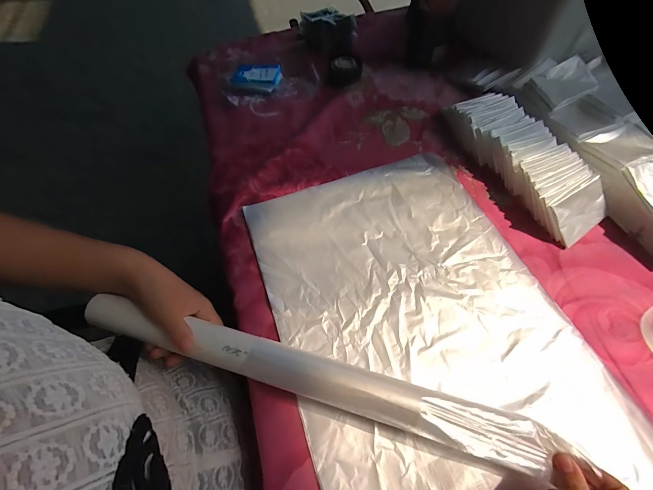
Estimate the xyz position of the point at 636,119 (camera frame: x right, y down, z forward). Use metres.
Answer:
(0.430, -0.174, 0.411)

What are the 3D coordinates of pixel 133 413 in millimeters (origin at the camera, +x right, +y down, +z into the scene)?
(-141, 123, 217)

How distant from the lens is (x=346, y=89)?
53.9 centimetres

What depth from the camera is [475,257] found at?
373 mm

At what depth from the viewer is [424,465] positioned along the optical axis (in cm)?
27.1

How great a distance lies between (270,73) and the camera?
56.9 centimetres

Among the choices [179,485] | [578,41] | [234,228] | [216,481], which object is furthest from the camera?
[578,41]

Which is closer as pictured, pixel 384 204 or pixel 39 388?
pixel 39 388

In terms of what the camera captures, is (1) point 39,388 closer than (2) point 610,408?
Yes

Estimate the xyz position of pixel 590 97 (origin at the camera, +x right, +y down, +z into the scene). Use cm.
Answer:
(38.1, -21.3, 42.7)

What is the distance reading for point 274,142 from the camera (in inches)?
18.92

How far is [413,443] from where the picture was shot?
0.281m

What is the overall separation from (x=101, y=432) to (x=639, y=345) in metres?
0.497

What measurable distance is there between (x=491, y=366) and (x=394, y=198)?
9.37 inches

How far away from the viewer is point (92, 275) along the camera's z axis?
309 millimetres

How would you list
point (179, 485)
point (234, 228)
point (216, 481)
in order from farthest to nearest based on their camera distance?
point (234, 228), point (216, 481), point (179, 485)

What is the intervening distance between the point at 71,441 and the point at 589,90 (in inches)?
27.10

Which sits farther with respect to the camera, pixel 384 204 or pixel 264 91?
pixel 264 91

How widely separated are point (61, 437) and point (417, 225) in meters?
0.387

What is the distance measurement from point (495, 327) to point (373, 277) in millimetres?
144

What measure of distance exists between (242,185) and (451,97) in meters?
0.394

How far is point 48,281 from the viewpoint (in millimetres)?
302

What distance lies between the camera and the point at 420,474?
267 millimetres
